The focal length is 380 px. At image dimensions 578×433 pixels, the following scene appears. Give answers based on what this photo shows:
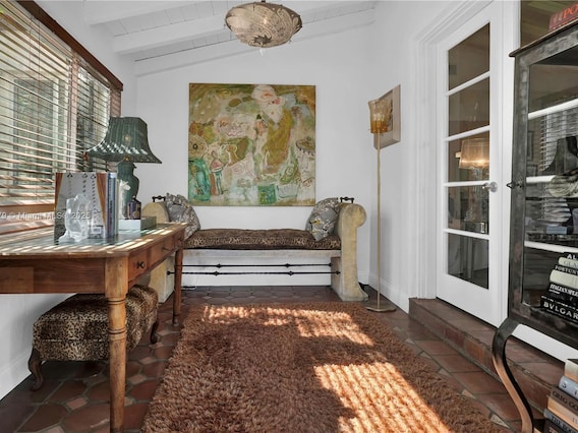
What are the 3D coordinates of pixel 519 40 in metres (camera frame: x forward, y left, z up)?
(2.16, -1.29, 0.99)

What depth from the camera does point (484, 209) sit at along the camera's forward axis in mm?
2528

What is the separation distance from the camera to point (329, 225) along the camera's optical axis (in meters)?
3.80

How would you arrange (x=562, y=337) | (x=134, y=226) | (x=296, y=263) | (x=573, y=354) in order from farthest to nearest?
1. (x=296, y=263)
2. (x=134, y=226)
3. (x=573, y=354)
4. (x=562, y=337)

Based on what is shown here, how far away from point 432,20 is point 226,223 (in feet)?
9.22

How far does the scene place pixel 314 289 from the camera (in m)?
4.17

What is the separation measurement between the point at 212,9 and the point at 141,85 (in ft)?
4.39

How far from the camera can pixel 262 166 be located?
4.37 m

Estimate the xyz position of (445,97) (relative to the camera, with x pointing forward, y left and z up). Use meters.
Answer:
(3.04, -1.23, 0.94)

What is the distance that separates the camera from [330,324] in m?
2.85

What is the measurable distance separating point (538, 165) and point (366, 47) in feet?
11.8

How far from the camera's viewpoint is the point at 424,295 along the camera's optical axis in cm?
313

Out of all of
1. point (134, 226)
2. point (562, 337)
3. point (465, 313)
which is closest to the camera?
point (562, 337)

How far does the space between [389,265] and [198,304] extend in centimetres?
183

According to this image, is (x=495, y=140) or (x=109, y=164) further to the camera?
(x=109, y=164)

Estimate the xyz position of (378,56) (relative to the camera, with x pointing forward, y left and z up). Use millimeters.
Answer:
(4141, -958, 1726)

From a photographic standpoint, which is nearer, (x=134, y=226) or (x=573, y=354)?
(x=573, y=354)

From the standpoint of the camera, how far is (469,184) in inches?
106

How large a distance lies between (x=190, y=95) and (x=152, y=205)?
147 cm

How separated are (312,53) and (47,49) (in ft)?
9.41

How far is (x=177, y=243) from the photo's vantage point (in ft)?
8.65

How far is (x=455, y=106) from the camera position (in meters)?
2.92

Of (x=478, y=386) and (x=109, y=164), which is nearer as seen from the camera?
(x=478, y=386)
